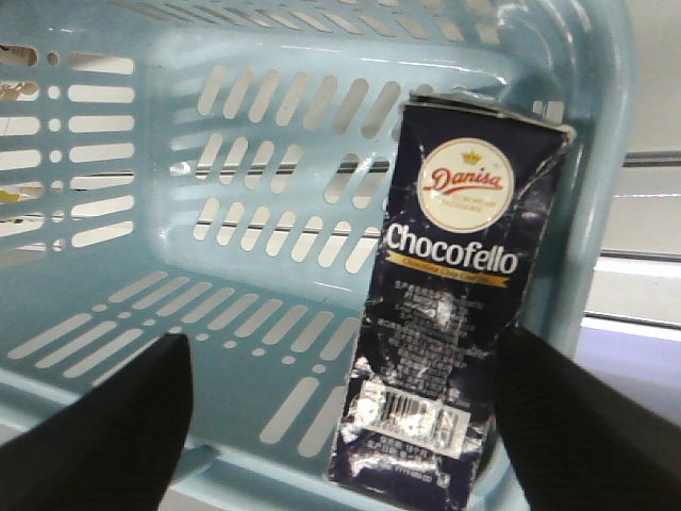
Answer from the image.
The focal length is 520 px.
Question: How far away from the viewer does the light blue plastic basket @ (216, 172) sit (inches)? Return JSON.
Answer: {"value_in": 13.1}

